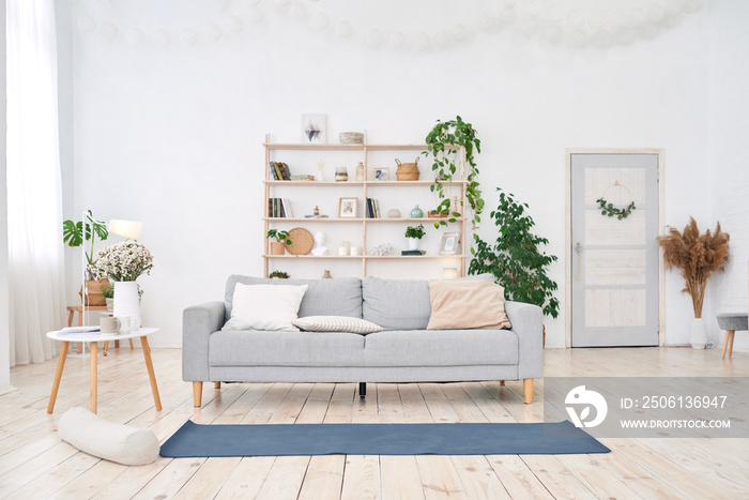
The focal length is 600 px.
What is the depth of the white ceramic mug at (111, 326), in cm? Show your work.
Opposite edges: (99, 325), (120, 325)
Actual span ≈ 11.2 cm
Span in the image = 120 − 99 = 21 px
Depth = focal length × actual span ÷ span in the image = 600 × 11.2 ÷ 21 = 320.0 cm
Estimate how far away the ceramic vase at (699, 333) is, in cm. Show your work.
Opposite edges: (699, 317), (698, 349)
Actual span ≈ 32.4 cm
Span in the image = √((699 − 698)² + (349 − 317)²) = 32 px
Depth = focal length × actual span ÷ span in the image = 600 × 32.4 ÷ 32 = 607.5 cm
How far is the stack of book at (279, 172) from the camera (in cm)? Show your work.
Opposite edges: (270, 170), (289, 170)
Actual span ≈ 19.7 cm
Span in the image = 289 − 270 = 19 px
Depth = focal length × actual span ÷ span in the image = 600 × 19.7 ÷ 19 = 622.1 cm
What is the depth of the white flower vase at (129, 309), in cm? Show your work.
Opposite edges: (130, 281), (132, 330)
Actual span ≈ 29.6 cm
Span in the image = √((132 − 130)² + (330 − 281)²) = 49 px
Depth = focal length × actual span ÷ span in the image = 600 × 29.6 ÷ 49 = 362.4 cm
